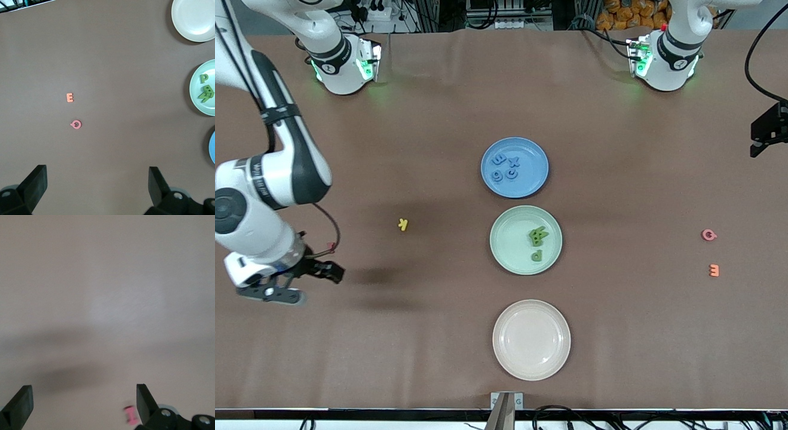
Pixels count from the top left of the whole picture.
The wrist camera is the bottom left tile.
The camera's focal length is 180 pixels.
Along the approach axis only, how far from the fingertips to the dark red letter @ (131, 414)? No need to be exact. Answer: about 14 centimeters
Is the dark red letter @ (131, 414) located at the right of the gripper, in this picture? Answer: yes
